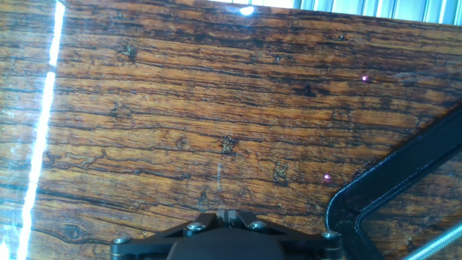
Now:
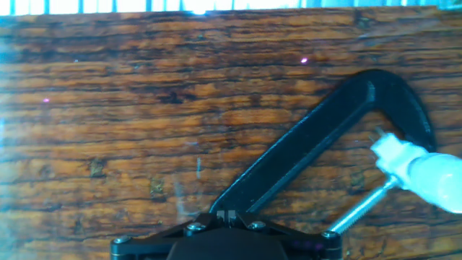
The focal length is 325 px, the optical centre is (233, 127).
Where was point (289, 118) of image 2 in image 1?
[415, 124]
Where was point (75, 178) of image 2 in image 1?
[207, 152]
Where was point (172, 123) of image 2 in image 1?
[303, 114]
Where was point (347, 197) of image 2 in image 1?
[460, 207]
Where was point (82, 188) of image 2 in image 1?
[212, 163]
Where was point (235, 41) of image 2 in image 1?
[374, 45]
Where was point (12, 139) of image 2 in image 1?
[155, 108]
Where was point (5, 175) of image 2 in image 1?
[143, 141]
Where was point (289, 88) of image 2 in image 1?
[419, 96]
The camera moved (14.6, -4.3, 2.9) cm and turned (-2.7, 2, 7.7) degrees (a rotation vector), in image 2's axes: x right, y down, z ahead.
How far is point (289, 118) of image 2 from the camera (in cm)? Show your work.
Match in image 1: (415, 124)
Lens distortion: small
With the camera's turn undone = (415, 124) rotated by (2.7, -2, -7.7) degrees = (398, 86)
Disparity in x = 398 - 289 = 109 px
Pixels from centre = 398 - 233 = 165 px
Depth = (focal length * move right - pixels from centre * move ahead) / disparity = (325 * 14.6 - 165 * 2.9) / 109 = (4745 - 478.5) / 109 = 4266.5 / 109 = 39.1 cm
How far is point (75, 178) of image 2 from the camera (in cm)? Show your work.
Match in image 1: (207, 152)
Lens distortion: small
With the camera's turn undone = (207, 152) rotated by (2.7, -2, -7.7) degrees = (198, 141)
Disparity in x = 198 - 75 = 123 px
Pixels from centre = 198 - 233 = -35 px
Depth = (focal length * move right - pixels from centre * move ahead) / disparity = (325 * 14.6 - (-35) * 2.9) / 123 = (4745 - (-101.5)) / 123 = 4846.5 / 123 = 39.4 cm
